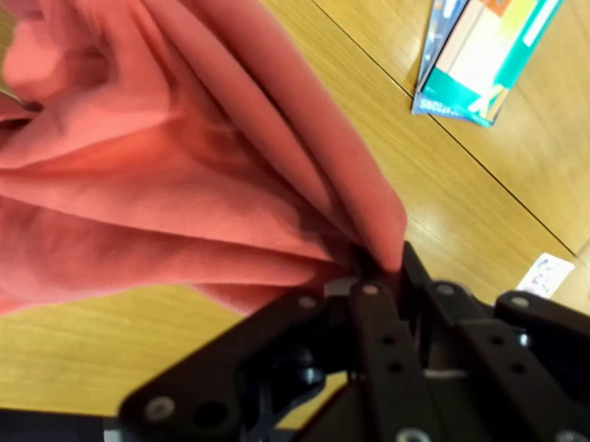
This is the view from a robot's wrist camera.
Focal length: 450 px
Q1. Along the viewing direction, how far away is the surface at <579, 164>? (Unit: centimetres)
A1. 114.5

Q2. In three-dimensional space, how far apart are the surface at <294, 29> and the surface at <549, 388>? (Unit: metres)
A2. 0.613

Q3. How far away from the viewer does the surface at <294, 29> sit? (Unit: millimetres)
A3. 618

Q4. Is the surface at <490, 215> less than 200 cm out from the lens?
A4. yes

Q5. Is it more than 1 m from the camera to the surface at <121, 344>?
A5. no

